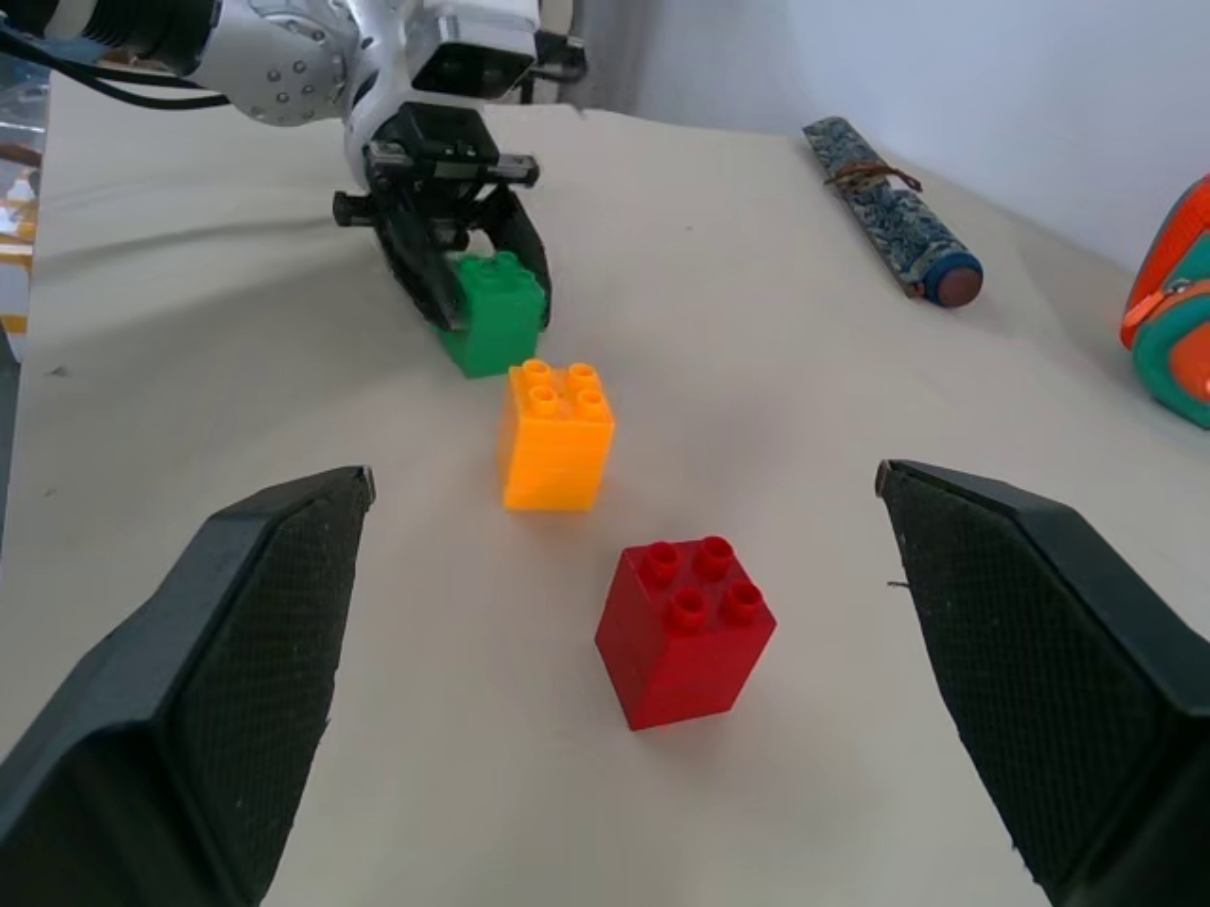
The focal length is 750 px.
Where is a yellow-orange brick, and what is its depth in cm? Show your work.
Pixel: (556, 435)
Endpoints: (548, 509), (563, 370)
Size in pixels = sqrt((563 - 548)^2 + (509 - 370)^2) = 140 px
True size: about 4.8 cm
Distance from the camera = focal length * true size / size in pixels = 750 * 4.8 / 140 = 25.7 cm
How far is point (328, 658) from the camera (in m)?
0.086
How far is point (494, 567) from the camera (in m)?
0.239
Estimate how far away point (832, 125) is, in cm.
76.7
